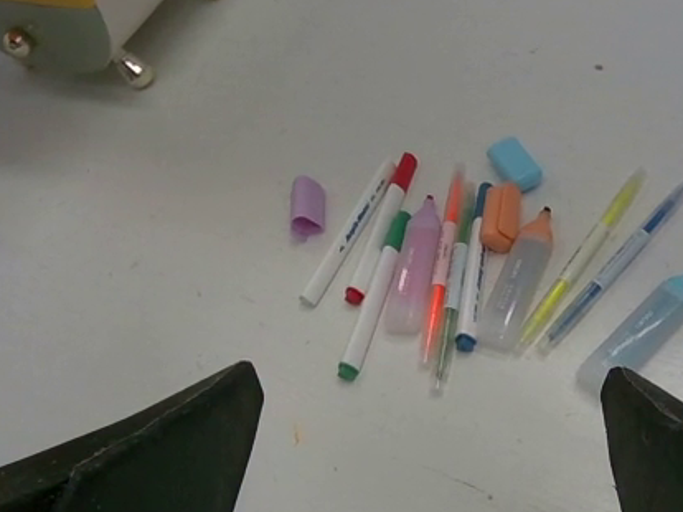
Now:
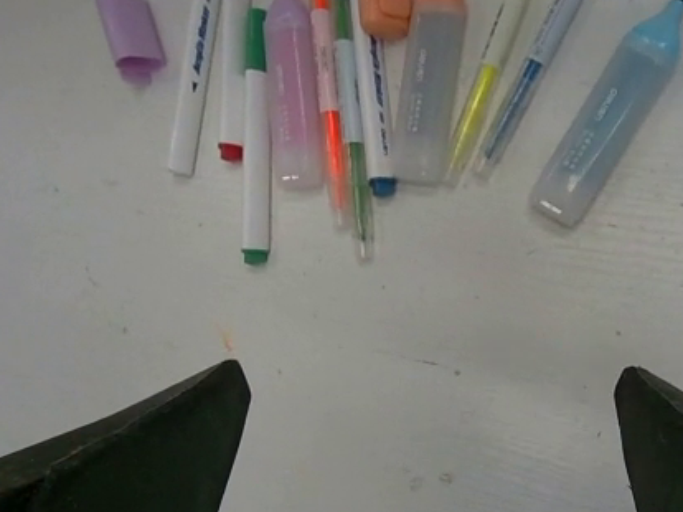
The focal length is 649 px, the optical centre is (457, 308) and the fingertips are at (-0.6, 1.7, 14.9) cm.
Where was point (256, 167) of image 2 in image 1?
[370, 309]
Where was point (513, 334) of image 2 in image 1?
[544, 474]
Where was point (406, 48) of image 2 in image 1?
[506, 259]
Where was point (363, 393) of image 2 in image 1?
[404, 500]
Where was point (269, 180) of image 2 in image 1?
[377, 320]
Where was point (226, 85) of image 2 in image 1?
[367, 251]
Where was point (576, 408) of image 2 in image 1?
out of view
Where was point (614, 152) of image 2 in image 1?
[646, 353]
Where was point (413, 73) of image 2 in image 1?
[508, 272]
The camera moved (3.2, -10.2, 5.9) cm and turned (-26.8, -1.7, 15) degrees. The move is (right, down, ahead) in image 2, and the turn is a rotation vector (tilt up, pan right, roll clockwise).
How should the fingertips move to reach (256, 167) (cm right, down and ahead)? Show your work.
Match in image 1: (370, 309)
Lens distortion: small
Corrected for the turn = (370, 309) rotated by (26.8, 1.7, -15) degrees = (342, 10)
Parallax in y = 10 - 167 = -157 px
Pixels from centre = 10 - 308 = -298 px
Depth = (focal length × move down - pixels from centre × move ahead) / parallax = (649 × (-10.2) - (-298) × 5.9) / (-157) = (-6619.8 - (-1758.2)) / (-157) = -4861.6 / (-157) = 31.0 cm
Right of the camera = (x - centre x) × depth / focal length = (256 - 457) × 31.0 / 649 = -9.6 cm
Down from the camera = (y - centre y) × depth / focal length = (167 - 308) × 31.0 / 649 = -6.7 cm
From the fingertips = (right, down, depth) - fingertips = (-9.6, -6.7, 31.0) - (-0.6, 1.7, 14.9) = (-9.0, -8.4, 16.1) cm
If I closed now, would that point be between the fingertips? no
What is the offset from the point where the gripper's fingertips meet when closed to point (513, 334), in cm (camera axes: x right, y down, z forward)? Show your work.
Match in image 1: (544, 474)
Lens distortion: small
Corrected for the turn = (544, 474) rotated by (26.8, 1.7, -15) degrees = (564, 137)
Parallax in y = 137 - 334 = -197 px
Pixels from centre = 137 - 308 = -171 px
Depth = (focal length × move down - pixels from centre × move ahead) / parallax = (649 × (-10.2) - (-171) × 5.9) / (-197) = (-6619.8 - (-1008.9)) / (-197) = -5610.9 / (-197) = 28.5 cm
Right of the camera = (x - centre x) × depth / focal length = (513 - 457) × 28.5 / 649 = 2.5 cm
Down from the camera = (y - centre y) × depth / focal length = (334 - 308) × 28.5 / 649 = 1.1 cm
From the fingertips = (right, down, depth) - fingertips = (2.5, 1.1, 28.5) - (-0.6, 1.7, 14.9) = (3.1, -0.6, 13.6) cm
If I closed now, would that point be between the fingertips? no
